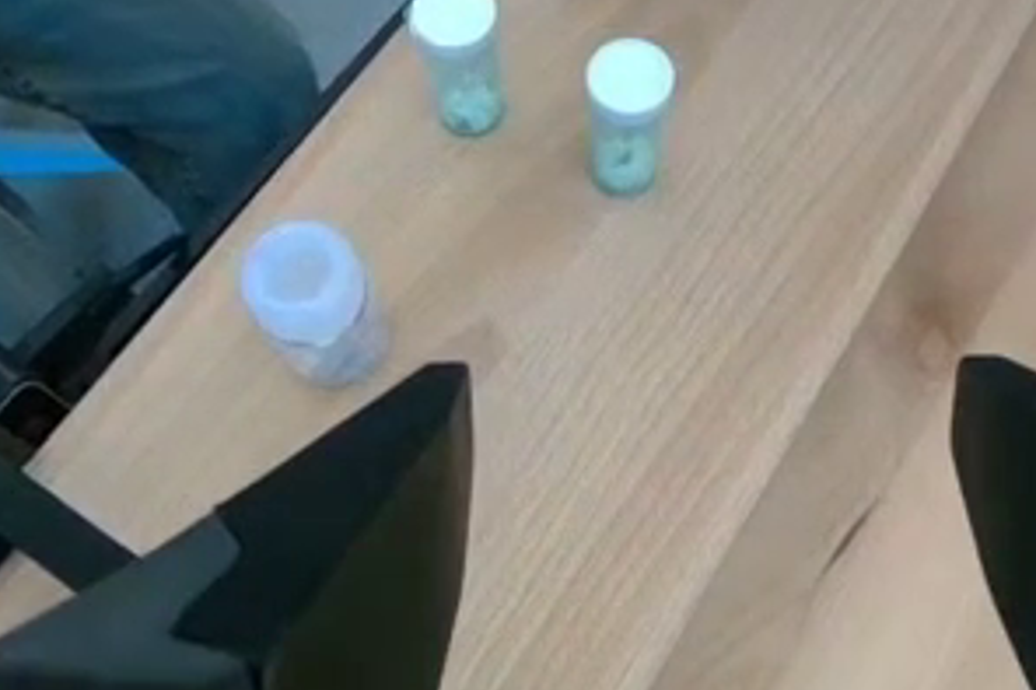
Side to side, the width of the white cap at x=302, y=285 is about 3.5 centimetres.
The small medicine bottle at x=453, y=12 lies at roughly 34.6 centimetres from the camera.
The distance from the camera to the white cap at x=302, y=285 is 30.8 centimetres.
